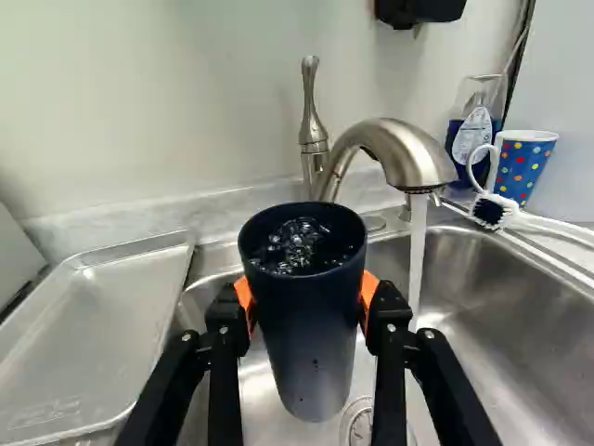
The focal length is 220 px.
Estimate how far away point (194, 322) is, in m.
0.35
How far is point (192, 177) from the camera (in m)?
0.43
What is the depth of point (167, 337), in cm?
25.1
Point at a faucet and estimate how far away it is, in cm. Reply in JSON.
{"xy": [413, 160], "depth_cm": 17.1}
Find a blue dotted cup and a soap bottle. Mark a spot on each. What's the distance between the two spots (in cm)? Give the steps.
Blue dotted cup: at (521, 152), depth: about 36.6 cm
Soap bottle: at (477, 111), depth: about 41.2 cm
Offset in the image plane: about 10.2 cm
Depth offset = 41.2 - 36.6 = 4.6 cm
Straight-line distance = sqrt(offset in the image plane^2 + depth offset^2) = sqrt(10.2^2 + 4.6^2) = 11.2 cm
